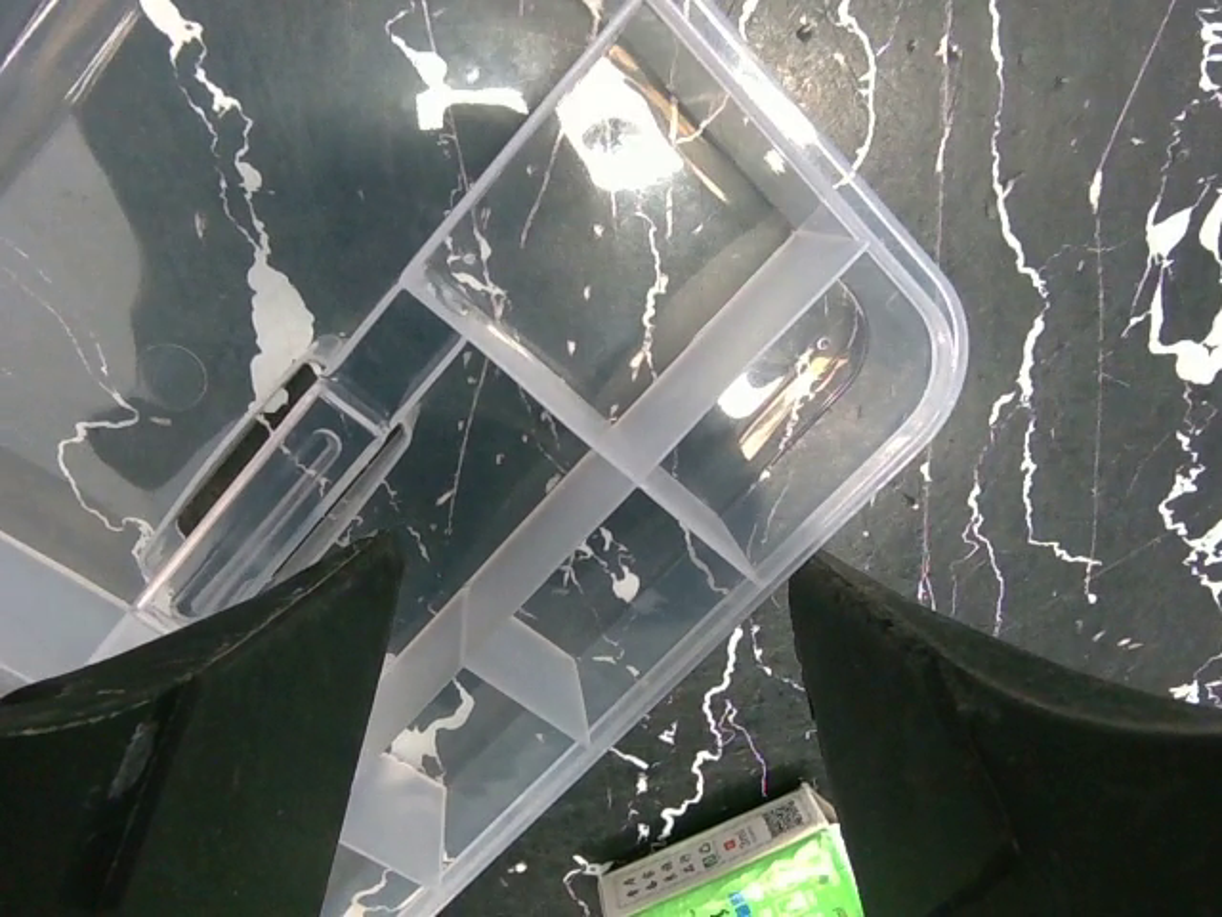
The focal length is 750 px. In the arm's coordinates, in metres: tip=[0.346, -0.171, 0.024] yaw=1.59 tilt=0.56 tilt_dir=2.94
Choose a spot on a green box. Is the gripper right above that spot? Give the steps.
Green box: pixel (736, 883)
Spot straight below the gripper: (584, 544)
Offset right in the image ≈ 0.033 m
Offset up in the image ≈ -0.078 m
Image right, in the arm's axes = (cos(yaw), sin(yaw)) = (cos(1.59), sin(1.59)) = (-0.019, 1.000)
Image up, in the arm's axes = (-sin(yaw), cos(yaw)) = (-1.000, -0.019)
Move = offset right · image right + offset up · image up = 0.033 · (-0.019, 1.000) + (-0.078) · (-1.000, -0.019) = (0.077, 0.034) m
New position = tip + move = (0.346, -0.171) + (0.077, 0.034) = (0.423, -0.137) m
Length of the move = √(0.077² + 0.034²) = 0.084 m
Lined up (within 0.02 m)? 0.084 ≥ 0.02, so no
